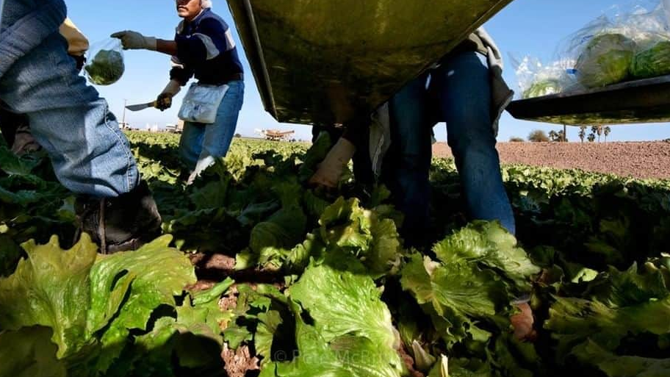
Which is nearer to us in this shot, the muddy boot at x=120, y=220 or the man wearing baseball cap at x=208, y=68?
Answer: The nearer to the camera, of the muddy boot at x=120, y=220 and the man wearing baseball cap at x=208, y=68, is the muddy boot.
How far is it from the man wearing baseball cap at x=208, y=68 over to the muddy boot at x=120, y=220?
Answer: The man wearing baseball cap at x=208, y=68 and the muddy boot at x=120, y=220 sit about 1.78 m from each other.
